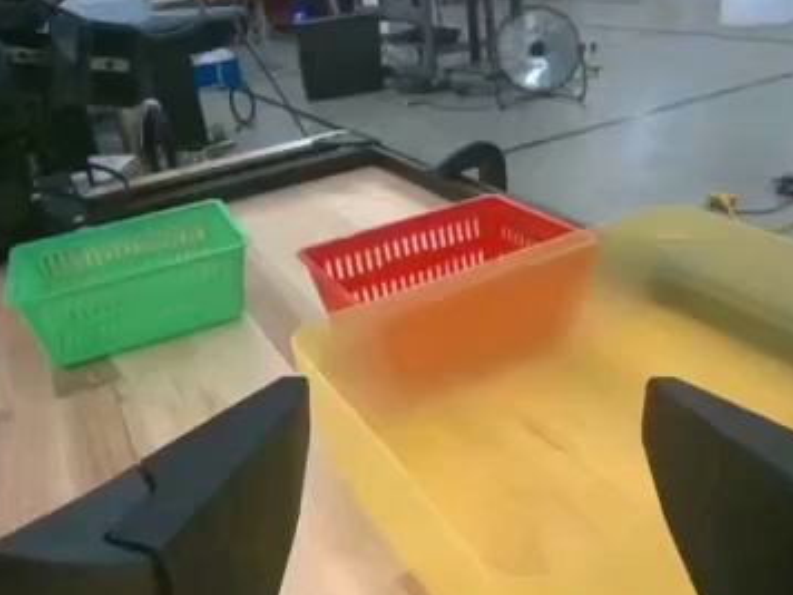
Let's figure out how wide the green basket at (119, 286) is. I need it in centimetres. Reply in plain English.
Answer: I'd say 14 cm.
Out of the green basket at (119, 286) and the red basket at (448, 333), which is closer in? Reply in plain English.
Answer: Going with the red basket.
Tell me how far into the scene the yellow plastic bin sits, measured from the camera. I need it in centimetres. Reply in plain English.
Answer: The camera is 34 cm from the yellow plastic bin.
